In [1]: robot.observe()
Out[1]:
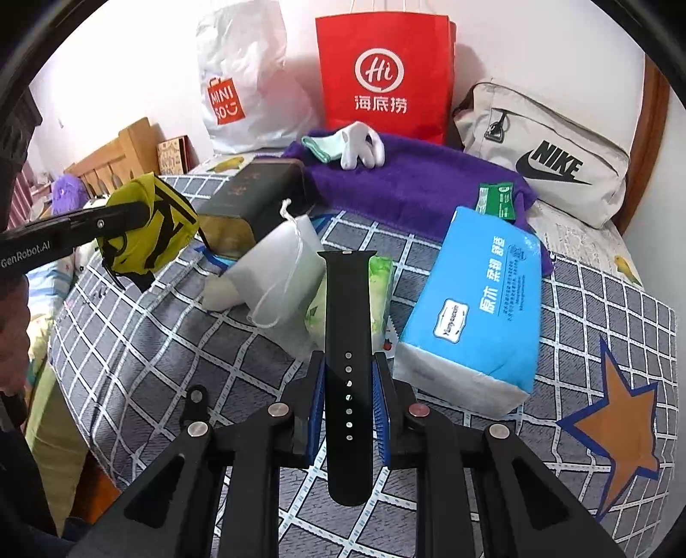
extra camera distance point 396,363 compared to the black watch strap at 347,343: 0.05m
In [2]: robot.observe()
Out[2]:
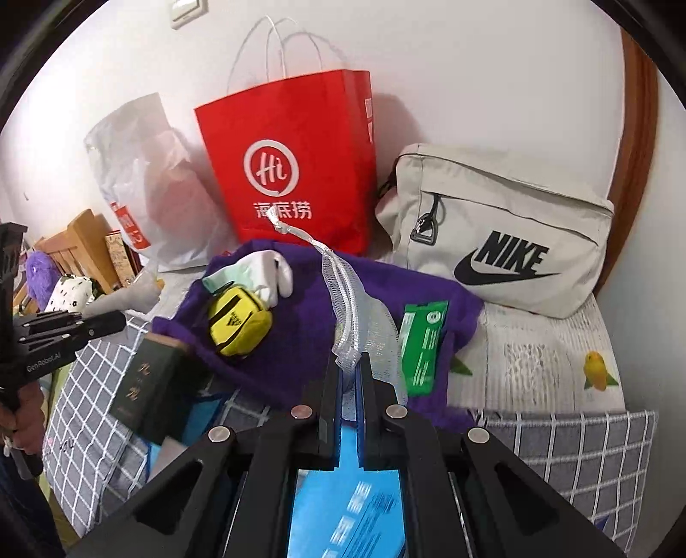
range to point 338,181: 0.31m
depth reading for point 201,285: 0.34m
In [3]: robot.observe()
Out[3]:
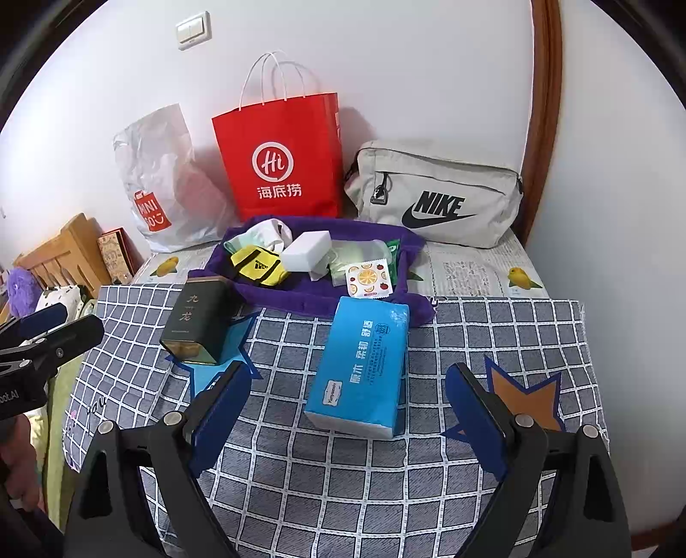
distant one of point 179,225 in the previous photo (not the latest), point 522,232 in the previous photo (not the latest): point 179,225 in the previous photo (not the latest)
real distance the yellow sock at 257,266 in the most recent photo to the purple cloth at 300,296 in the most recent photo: 0.12m
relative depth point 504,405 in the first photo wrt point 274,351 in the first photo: -0.06m
